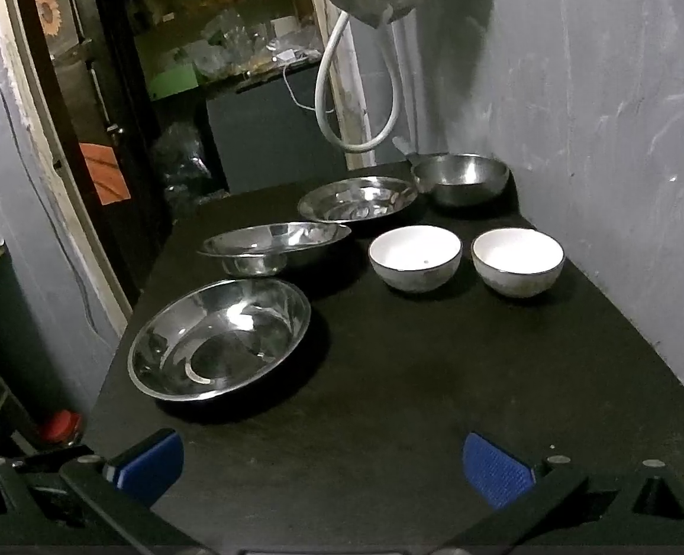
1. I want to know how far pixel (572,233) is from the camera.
~414 millimeters.
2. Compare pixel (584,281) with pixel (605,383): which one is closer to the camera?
Pixel (605,383).
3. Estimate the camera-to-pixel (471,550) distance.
~53 millimeters.
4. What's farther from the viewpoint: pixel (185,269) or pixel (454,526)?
Pixel (185,269).
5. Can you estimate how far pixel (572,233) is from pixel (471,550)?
~432 millimeters.
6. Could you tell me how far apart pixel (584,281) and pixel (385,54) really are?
~662 millimeters.
